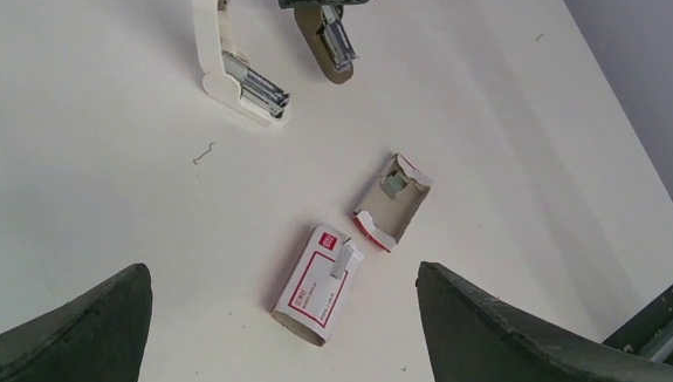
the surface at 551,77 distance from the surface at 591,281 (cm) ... 24.8
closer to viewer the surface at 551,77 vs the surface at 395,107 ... surface at 395,107
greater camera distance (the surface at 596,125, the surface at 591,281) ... surface at 596,125
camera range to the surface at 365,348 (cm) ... 32.4
